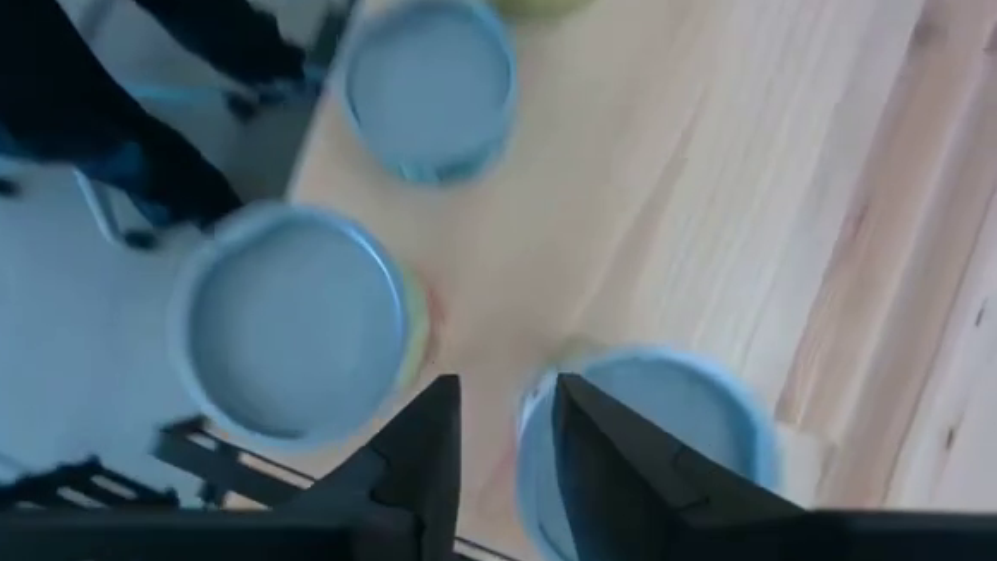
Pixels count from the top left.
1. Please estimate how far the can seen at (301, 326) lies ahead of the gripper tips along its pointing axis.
The can seen at (301, 326) is 4.5 centimeters ahead.
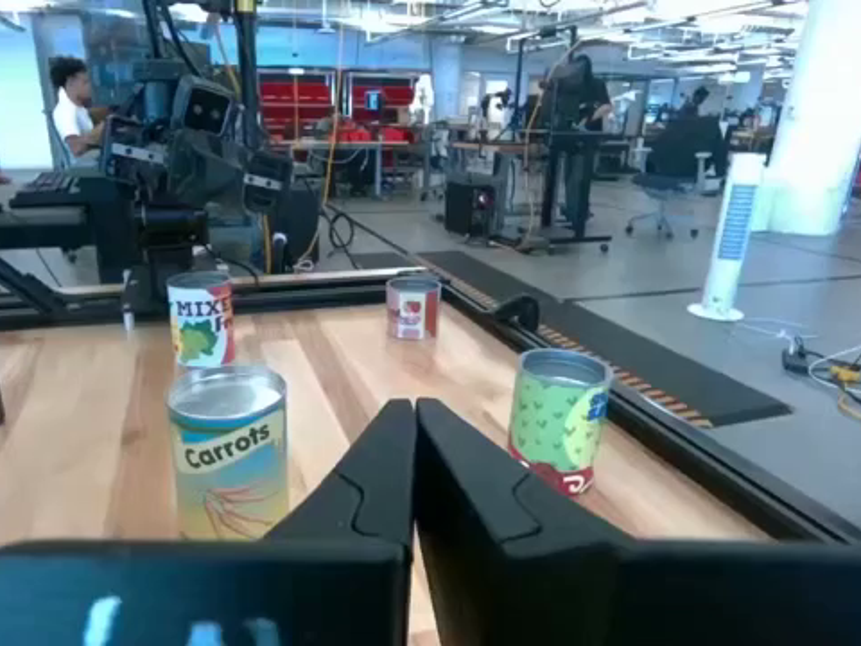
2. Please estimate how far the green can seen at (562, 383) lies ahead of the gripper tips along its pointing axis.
The green can seen at (562, 383) is 24.4 centimeters ahead.
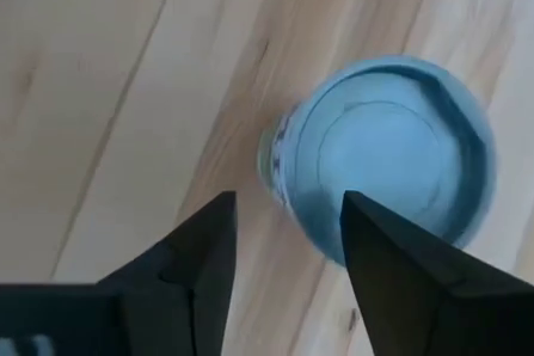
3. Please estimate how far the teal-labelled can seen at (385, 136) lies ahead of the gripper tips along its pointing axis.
The teal-labelled can seen at (385, 136) is 1.7 centimeters ahead.
